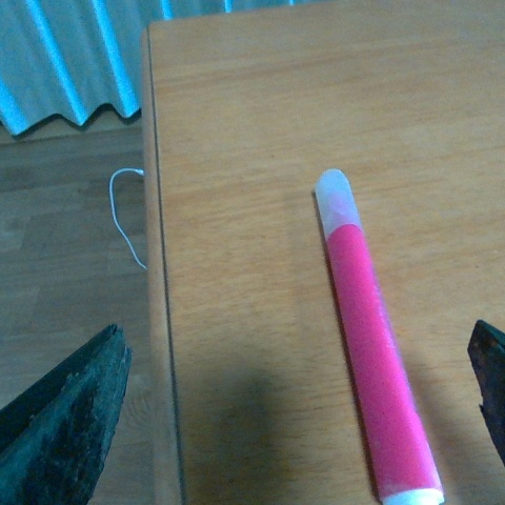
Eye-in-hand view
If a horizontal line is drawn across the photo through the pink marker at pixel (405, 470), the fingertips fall above it.
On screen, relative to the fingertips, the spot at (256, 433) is lower.
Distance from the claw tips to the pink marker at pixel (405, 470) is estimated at 46 mm.
